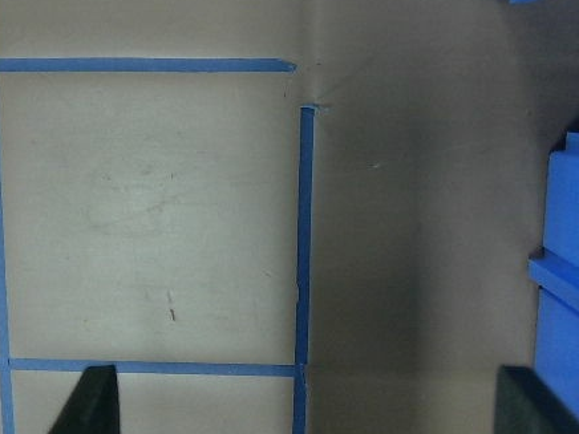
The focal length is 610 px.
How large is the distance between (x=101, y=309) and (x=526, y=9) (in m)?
0.39

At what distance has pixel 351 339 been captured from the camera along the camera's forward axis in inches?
19.33

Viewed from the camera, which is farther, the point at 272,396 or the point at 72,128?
the point at 272,396

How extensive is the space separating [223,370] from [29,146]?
232 mm

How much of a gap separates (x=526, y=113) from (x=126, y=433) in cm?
39.9

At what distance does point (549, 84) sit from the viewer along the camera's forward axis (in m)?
0.45

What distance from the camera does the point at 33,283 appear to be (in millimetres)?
477

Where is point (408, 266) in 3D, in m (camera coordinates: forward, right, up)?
(0.480, 0.090, -0.037)

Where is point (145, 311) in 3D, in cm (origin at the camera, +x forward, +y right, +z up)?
(48.3, -11.4, -7.5)

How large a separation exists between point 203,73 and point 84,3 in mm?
102

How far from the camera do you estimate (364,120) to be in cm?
45.7

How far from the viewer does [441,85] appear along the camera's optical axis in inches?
17.83

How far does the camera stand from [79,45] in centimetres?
44.1

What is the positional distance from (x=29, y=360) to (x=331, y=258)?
0.26m

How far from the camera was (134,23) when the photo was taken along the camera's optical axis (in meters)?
0.44

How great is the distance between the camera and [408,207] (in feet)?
1.54

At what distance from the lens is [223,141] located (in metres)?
0.46

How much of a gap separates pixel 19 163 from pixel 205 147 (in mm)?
145

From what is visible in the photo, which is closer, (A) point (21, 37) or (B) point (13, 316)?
(A) point (21, 37)

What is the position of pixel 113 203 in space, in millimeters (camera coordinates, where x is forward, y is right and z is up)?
(466, -136, 10)
